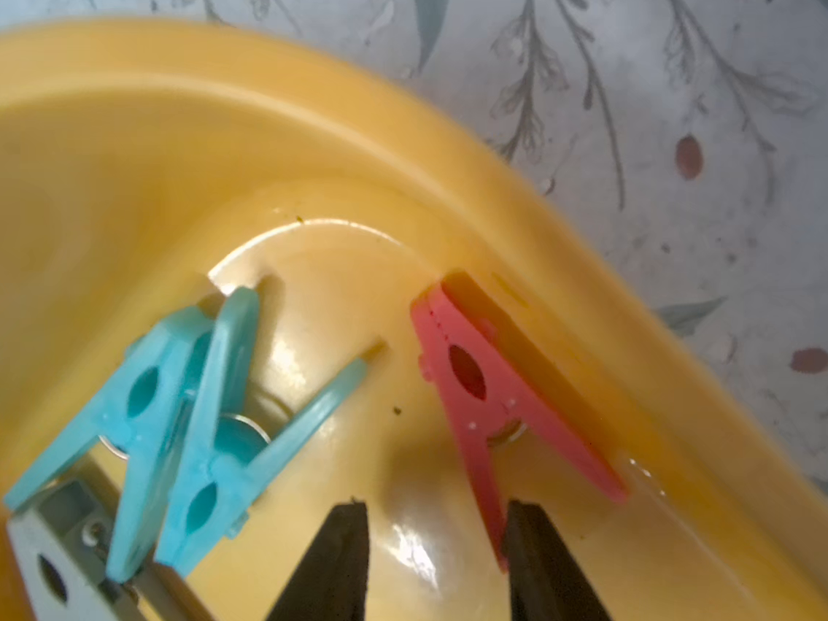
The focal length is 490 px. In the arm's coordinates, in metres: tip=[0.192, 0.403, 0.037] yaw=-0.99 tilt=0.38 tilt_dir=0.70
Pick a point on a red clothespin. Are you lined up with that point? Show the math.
Red clothespin: pixel (486, 405)
Where the gripper would land: (440, 494)
Gap right in the picture ≈ 0.010 m
Gap up in the picture ≈ 0.024 m
Picture right, in the arm's axes = (cos(yaw), sin(yaw)) = (cos(-0.99), sin(-0.99)) = (0.549, -0.836)
Picture up, in the arm's axes = (-sin(yaw), cos(yaw)) = (0.836, 0.549)
Move = gap right × picture right + gap up × picture up = 0.010 × (0.549, -0.836) + 0.024 × (0.836, 0.549) = (0.026, 0.005) m
Goal = tip + move = (0.192, 0.403) + (0.026, 0.005) = (0.218, 0.408) m
Distance to move = √(0.026² + 0.005²) = 0.026 m
Lined up (within 0.02 m)? 0.026 ≥ 0.02, so no
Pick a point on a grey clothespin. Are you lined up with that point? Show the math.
Grey clothespin: pixel (95, 592)
Where the gripper would land: (440, 494)
Gap right in the picture ≈ -0.072 m
Gap up in the picture ≈ -0.016 m
Picture right, in the arm's axes = (cos(yaw), sin(yaw)) = (cos(-0.99), sin(-0.99)) = (0.549, -0.836)
Picture up, in the arm's axes = (-sin(yaw), cos(yaw)) = (0.836, 0.549)
Move = gap right × picture right + gap up × picture up = -0.072 × (0.549, -0.836) + (-0.016) × (0.836, 0.549) = (-0.053, 0.051) m
Goal = tip + move = (0.192, 0.403) + (-0.053, 0.051) = (0.139, 0.454) m
Distance to move = √((-0.053)² + 0.051²) = 0.074 m
Lined up (within 0.02 m)? 0.074 ≥ 0.02, so no
